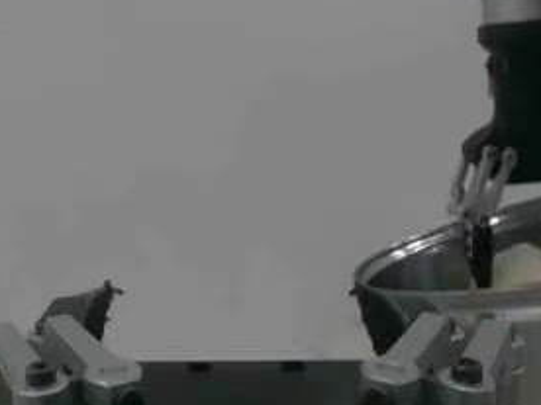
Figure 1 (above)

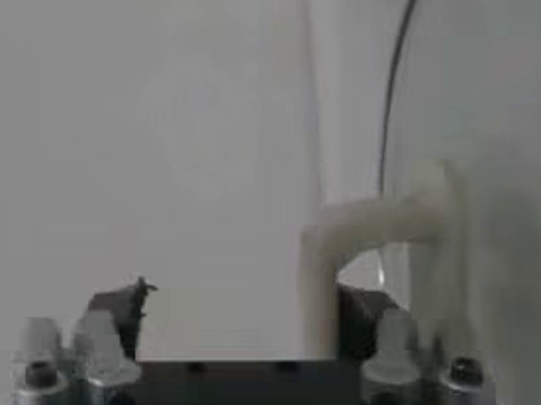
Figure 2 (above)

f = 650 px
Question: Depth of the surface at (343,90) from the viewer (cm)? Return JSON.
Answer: {"result_cm": 38.4}

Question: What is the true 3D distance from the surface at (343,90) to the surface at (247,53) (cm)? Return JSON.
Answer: {"result_cm": 15.8}

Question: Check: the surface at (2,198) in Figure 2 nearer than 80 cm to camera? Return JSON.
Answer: {"result": true}

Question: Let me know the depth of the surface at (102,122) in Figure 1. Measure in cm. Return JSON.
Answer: {"result_cm": 65.6}

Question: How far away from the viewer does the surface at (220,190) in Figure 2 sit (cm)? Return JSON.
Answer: {"result_cm": 52.5}

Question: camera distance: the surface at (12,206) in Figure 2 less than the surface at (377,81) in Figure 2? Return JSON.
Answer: {"result": false}

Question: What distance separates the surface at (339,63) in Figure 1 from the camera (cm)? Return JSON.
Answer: {"result_cm": 70.4}

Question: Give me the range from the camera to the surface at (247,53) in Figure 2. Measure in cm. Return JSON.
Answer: {"result_cm": 51.9}

